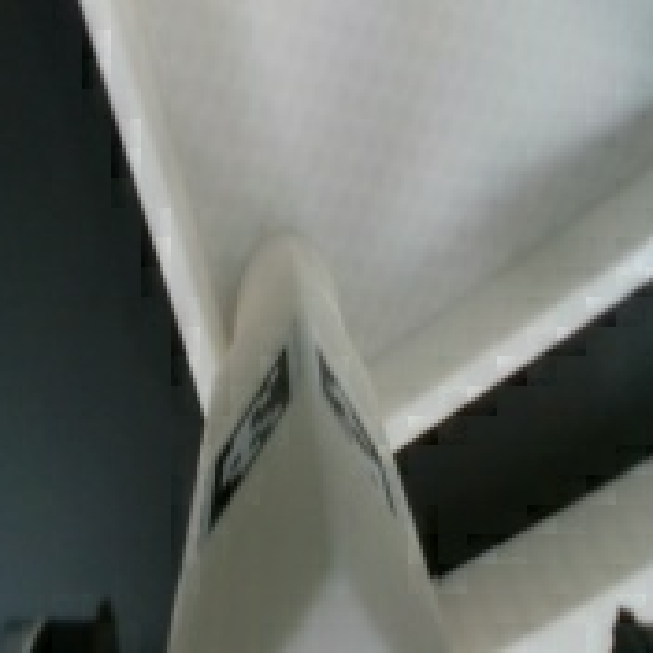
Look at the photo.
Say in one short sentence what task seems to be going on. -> A pale plastic leg or post seems to be being fitted to or removed from the corner of a white panel.
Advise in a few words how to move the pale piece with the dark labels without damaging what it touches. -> Grip firmly and move slowly
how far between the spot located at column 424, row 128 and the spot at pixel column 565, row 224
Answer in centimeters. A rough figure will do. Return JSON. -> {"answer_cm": 5}
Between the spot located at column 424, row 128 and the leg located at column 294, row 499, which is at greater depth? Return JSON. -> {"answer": "spot located at column 424, row 128"}
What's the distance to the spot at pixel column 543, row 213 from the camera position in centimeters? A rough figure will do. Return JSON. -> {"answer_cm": 20}
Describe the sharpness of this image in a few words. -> Blurry, with blocky compression artifacts
